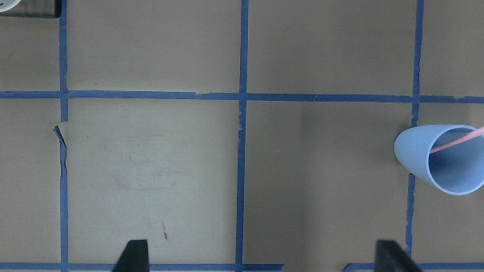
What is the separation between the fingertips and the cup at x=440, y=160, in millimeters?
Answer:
435 mm
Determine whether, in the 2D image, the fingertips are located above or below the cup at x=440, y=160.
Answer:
below
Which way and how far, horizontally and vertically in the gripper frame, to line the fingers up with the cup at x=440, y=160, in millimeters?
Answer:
right 269 mm / down 41 mm
